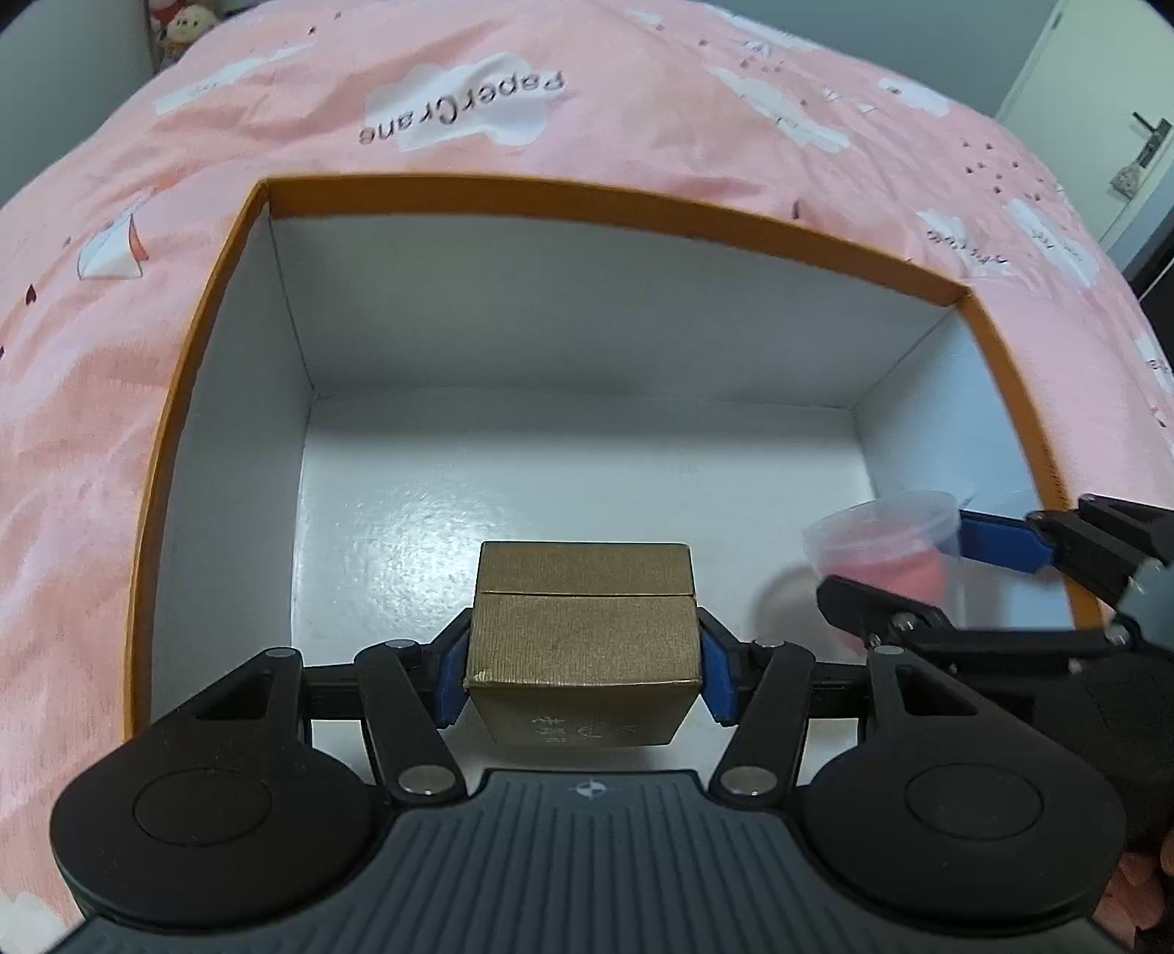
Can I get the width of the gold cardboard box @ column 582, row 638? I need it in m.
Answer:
~0.054 meters
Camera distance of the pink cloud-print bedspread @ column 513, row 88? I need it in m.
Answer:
~0.345 meters
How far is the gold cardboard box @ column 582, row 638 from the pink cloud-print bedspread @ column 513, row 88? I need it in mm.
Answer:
~420 millimeters
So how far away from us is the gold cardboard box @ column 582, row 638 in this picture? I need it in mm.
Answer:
~124 millimeters
